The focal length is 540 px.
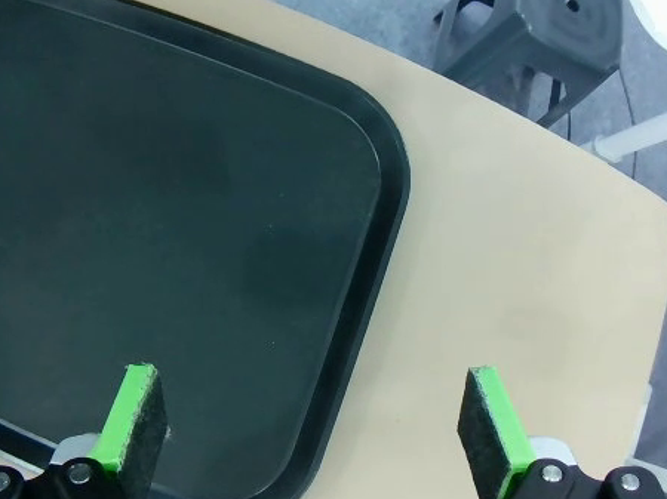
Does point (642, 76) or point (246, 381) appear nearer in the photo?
point (246, 381)

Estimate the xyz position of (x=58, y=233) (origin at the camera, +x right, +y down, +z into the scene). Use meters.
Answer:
(-0.150, -0.008, 0.266)

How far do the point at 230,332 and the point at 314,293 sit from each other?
51mm

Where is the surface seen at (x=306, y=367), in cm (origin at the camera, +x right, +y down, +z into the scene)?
(-1.5, 6.5, 29.0)

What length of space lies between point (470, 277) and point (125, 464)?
0.852 ft

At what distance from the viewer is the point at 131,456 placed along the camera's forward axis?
9.9 centimetres

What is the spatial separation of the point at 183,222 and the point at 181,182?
0.022 meters

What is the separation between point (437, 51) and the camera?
1.188m

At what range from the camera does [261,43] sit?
0.992 feet

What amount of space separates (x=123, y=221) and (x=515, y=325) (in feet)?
0.796

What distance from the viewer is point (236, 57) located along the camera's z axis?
0.956 ft

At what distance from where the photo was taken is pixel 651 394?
127.2 cm

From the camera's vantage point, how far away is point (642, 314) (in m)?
0.351

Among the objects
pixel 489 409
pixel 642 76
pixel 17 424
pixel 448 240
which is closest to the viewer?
pixel 489 409

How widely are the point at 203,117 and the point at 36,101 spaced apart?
0.101 metres

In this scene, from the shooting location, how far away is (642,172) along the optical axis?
4.340ft

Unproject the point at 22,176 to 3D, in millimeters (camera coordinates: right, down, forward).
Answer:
(-174, -40, 264)

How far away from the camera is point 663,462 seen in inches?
50.04

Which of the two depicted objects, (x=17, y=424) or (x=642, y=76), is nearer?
(x=17, y=424)

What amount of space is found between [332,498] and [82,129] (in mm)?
257

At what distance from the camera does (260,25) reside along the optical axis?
304 mm

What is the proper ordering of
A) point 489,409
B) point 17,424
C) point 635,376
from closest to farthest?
point 489,409 → point 17,424 → point 635,376
